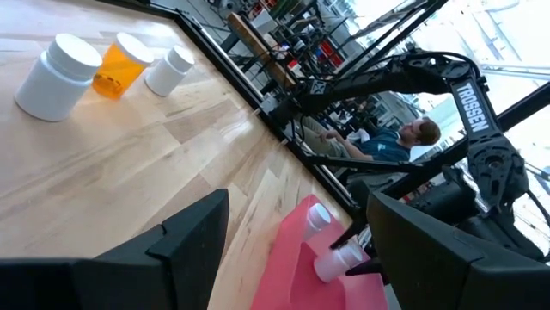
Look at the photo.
Would you say the white bottle at (56, 84) is left or right of the gripper? left
Q: lateral offset of the glossy red-pink basket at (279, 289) from the end effector's fingertips. Give it in millimeters. left by 8
How far is the fingertip position from the white cap at (131, 46) in millimeters? Number only. 301
Along the approach direction, how far is the white bottle at (56, 84) past the fingertips in millimeters? Number only. 136
Point the gripper at the white bottle at (56, 84): going by the camera picture, up or down? up
